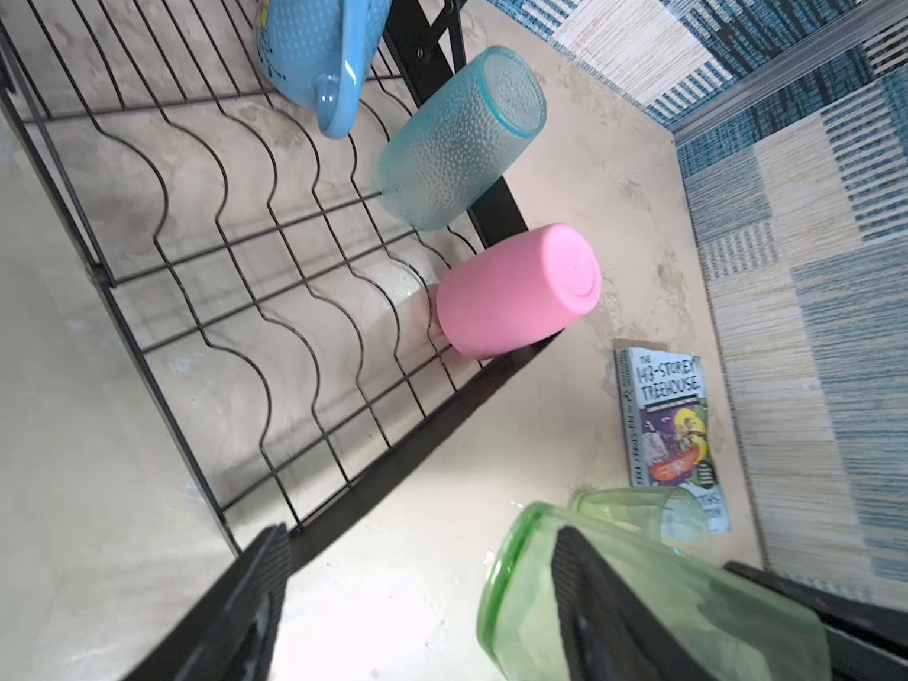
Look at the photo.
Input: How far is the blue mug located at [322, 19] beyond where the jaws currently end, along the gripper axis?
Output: 235 millimetres in the pointing direction.
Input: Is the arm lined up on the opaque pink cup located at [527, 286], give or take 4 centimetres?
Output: No
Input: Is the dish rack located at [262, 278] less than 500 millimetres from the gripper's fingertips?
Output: Yes
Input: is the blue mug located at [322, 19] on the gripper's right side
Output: No
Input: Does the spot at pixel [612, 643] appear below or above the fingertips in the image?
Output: The spot at pixel [612, 643] appears below the fingertips in the image.
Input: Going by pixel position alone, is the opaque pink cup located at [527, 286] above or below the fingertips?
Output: In the photo, the opaque pink cup located at [527, 286] is above the fingertips.
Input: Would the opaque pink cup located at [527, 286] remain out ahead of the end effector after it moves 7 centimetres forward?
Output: Yes
